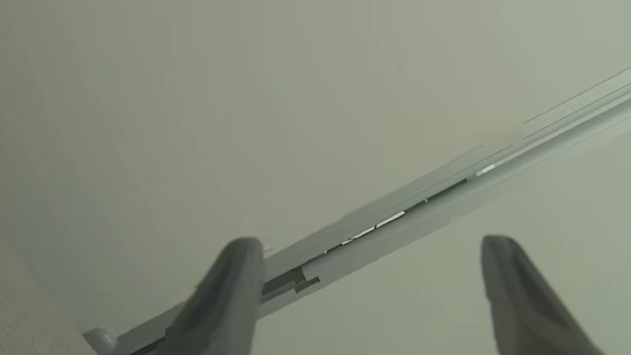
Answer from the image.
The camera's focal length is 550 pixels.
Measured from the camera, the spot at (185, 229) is 69 cm away.
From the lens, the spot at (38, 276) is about 69 cm away.
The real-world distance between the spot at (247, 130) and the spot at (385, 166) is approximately 17 cm.
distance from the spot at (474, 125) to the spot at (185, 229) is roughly 38 cm
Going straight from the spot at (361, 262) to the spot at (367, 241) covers 3 cm.
